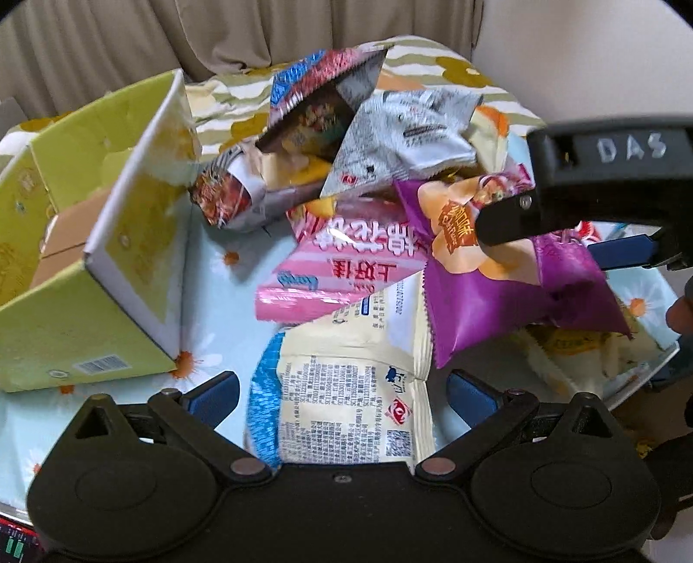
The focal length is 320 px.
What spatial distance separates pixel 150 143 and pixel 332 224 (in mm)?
157

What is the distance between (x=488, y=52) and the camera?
99.3 centimetres

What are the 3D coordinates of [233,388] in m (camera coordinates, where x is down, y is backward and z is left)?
(0.037, -0.127, 0.046)

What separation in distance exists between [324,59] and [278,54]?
1.21 m

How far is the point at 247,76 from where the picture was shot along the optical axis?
904mm

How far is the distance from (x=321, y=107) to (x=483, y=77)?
1.09m

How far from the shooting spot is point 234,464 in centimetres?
6.1

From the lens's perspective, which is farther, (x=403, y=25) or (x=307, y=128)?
(x=403, y=25)

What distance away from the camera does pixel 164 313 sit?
7.98 inches

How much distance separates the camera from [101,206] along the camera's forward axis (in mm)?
309

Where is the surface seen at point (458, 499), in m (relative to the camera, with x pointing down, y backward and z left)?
(0.038, -0.050, -0.022)

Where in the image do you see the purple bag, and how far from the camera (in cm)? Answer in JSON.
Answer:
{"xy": [490, 303], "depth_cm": 12.1}

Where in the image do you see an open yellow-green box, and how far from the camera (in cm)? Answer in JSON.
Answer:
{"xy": [85, 268], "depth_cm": 11.7}

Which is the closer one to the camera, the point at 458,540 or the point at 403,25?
the point at 458,540

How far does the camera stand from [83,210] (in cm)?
30.7

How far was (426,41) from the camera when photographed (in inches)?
39.00

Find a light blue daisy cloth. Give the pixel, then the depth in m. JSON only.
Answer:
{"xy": [216, 282], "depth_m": 0.250}

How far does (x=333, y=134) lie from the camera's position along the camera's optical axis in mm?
215

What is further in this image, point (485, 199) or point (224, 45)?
point (224, 45)

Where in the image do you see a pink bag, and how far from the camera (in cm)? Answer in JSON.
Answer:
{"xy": [330, 268], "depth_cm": 17.8}

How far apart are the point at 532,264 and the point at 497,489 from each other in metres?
0.10
